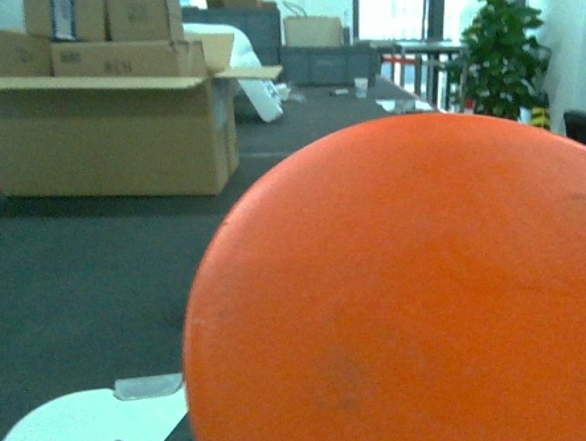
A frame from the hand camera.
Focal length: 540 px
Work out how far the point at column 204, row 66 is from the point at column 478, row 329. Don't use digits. one thousand two hundred eighty-three millimetres
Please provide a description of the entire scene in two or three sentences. A large, round, orange object fills much of the right side of the view, very close to the camera. Behind it is a dark surface with an open cardboard box on the left and further boxes stacked above it. Grey containers, a leafy green plant and bright windows are visible in the background.
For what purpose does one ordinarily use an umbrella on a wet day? One ordinarily uses an umbrella to stay dry in the rain.
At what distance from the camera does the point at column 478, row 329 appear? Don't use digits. sixty-one millimetres
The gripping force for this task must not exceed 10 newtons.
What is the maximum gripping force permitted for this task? The maximum permitted gripping force is 10 newtons.
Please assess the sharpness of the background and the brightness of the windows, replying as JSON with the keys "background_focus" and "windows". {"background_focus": "somewhat soft", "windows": "very bright"}
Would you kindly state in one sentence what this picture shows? The picture shows a smooth, rounded orange object close to the camera in an indoor space with cardboard boxes and a green plant behind it.
